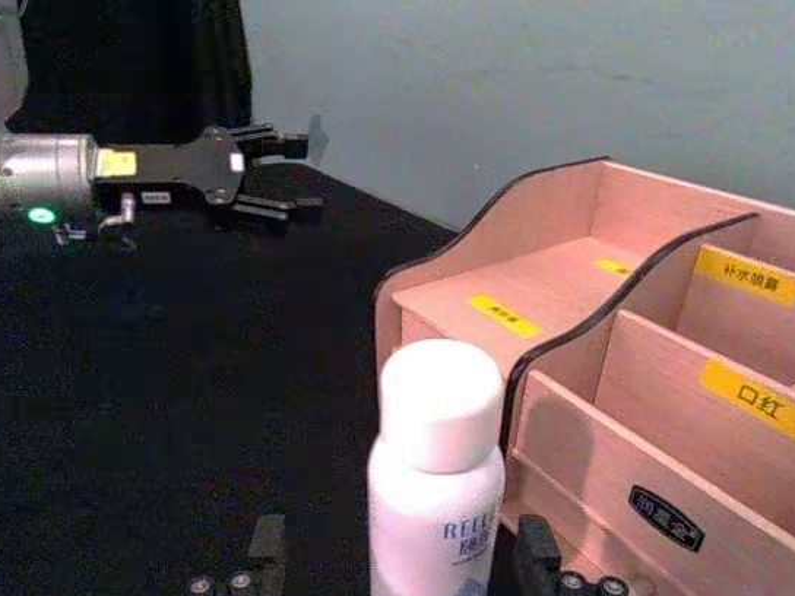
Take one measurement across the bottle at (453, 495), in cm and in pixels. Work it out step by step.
Actual size ≈ 4.2 cm
Endpoints: (367, 495), (501, 495)
Size in the image = 501 − 367 = 134 px
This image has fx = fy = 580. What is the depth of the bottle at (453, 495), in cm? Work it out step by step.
Distance from the camera = focal length × actual size ÷ size in the image = 580 × 4.2 ÷ 134 = 18.2 cm
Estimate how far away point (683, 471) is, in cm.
20.5
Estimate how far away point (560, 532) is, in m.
0.283
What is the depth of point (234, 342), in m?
0.456
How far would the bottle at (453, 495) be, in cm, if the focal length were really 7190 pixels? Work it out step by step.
Distance from the camera = focal length × actual size ÷ size in the image = 7190 × 4.2 ÷ 134 = 225.4 cm
